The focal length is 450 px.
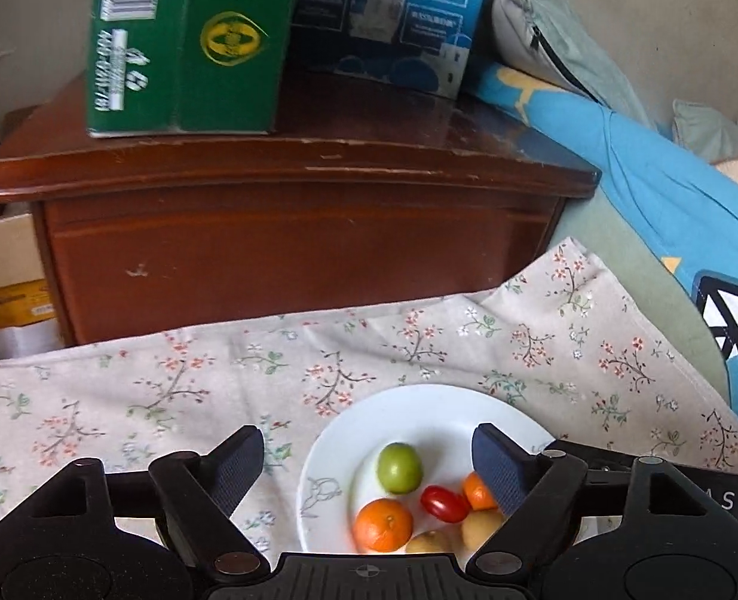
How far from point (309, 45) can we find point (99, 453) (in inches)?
18.34

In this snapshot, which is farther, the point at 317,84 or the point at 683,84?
the point at 683,84

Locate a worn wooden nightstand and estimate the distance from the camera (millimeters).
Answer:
(285, 200), 294 millimeters

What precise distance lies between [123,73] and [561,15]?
0.461 meters

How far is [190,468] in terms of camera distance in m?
0.097

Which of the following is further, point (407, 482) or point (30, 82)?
point (30, 82)

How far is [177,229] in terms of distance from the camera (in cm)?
27.6

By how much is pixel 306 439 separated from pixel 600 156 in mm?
365

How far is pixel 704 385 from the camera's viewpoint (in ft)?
0.917

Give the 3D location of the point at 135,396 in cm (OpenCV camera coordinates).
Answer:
(-16.6, 6.7, 28.1)

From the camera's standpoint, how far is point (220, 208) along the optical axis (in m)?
0.279

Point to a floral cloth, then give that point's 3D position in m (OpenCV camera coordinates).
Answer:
[129, 391], at (-0.172, 0.063, 0.283)

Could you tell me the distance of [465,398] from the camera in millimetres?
327

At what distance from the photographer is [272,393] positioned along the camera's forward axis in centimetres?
31.0

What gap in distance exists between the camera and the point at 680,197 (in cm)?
30.0

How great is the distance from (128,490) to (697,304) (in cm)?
38.3

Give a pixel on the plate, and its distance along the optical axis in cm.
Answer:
[439,409], 31.9 cm

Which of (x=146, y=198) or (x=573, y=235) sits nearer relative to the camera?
(x=146, y=198)

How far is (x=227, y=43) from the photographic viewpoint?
20.6cm

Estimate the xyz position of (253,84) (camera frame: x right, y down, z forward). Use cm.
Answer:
(-6.5, -12.2, 22.6)
